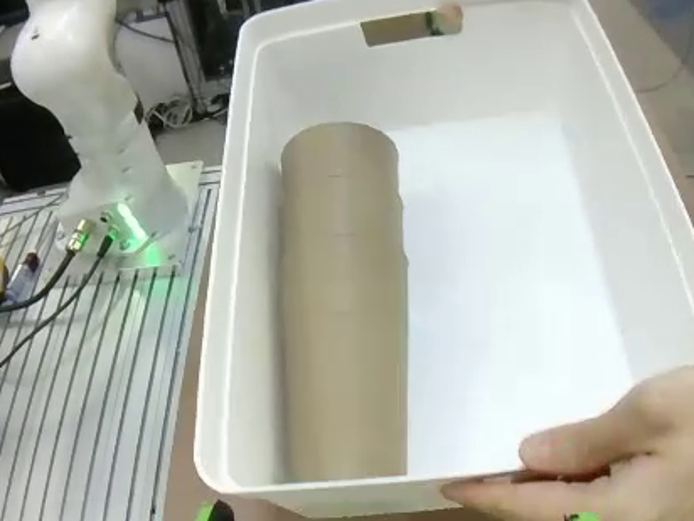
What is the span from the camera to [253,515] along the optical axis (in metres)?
0.468

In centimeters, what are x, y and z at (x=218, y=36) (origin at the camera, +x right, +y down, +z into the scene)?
(-56.9, -99.9, 254.5)

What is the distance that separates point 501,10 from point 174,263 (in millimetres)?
600

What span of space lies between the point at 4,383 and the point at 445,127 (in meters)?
0.675

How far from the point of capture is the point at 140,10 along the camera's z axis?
7.134 feet

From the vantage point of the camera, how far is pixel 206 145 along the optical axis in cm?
227.3

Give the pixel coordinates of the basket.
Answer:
(223, 329)

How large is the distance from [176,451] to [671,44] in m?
3.043

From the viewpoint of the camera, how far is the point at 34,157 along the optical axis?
2.109 metres

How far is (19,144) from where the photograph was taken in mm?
2059

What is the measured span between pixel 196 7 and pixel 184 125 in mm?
517

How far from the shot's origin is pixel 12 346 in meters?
0.791

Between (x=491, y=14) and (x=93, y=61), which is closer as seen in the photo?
(x=491, y=14)

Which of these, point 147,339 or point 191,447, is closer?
point 191,447

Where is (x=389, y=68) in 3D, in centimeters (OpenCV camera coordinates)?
(3.2, -14.8, 45.3)

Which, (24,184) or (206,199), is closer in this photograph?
(206,199)

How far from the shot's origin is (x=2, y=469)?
0.656 meters

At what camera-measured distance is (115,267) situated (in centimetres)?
86.0
